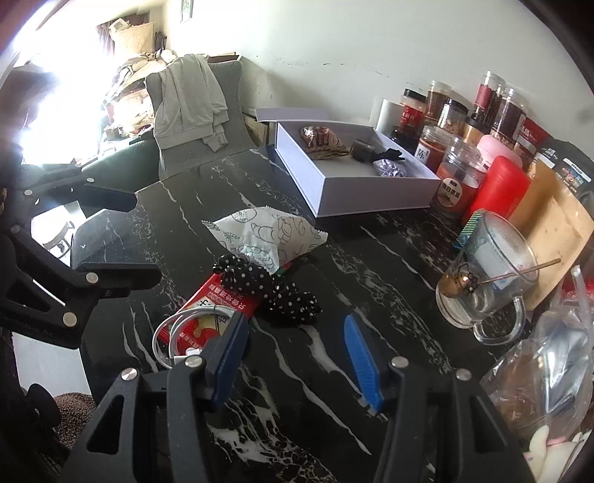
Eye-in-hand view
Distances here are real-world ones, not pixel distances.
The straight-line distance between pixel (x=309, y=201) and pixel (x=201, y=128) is 83.0 centimetres.
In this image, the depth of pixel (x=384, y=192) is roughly 30.3 centimetres.
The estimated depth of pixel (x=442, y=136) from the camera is 34.2 centimetres.
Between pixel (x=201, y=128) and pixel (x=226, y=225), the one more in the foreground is pixel (x=226, y=225).
